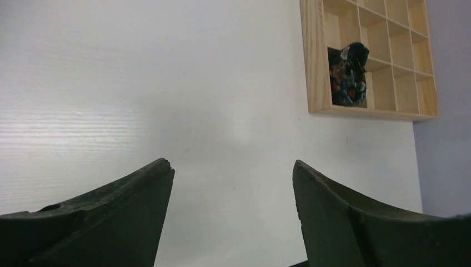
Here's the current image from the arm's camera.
Measured from the camera, the fabric is 40.7 cm away.
The actual length of the fabric is close to 10.1 cm.
